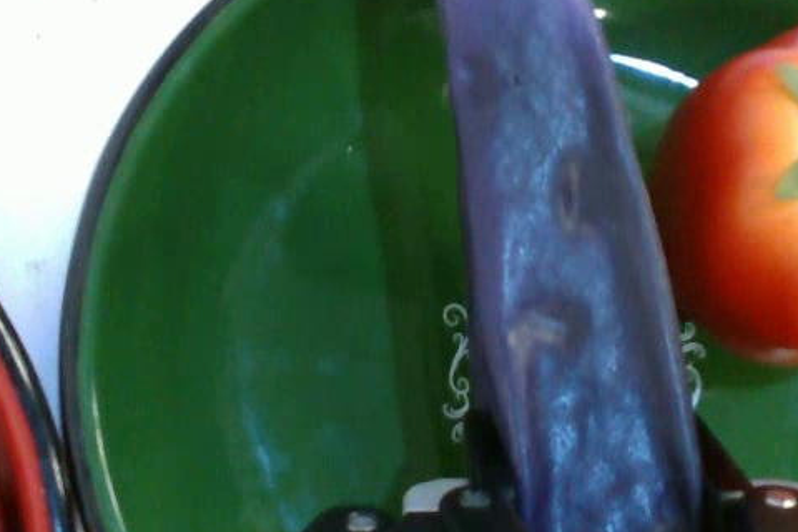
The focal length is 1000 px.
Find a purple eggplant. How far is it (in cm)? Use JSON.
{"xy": [574, 330], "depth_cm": 16.4}
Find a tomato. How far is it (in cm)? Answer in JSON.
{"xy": [792, 180], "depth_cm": 19.1}
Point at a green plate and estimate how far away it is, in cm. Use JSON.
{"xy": [260, 346], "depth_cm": 23.3}
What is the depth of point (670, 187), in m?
0.22
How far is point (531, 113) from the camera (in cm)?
17.3
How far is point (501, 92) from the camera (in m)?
0.17
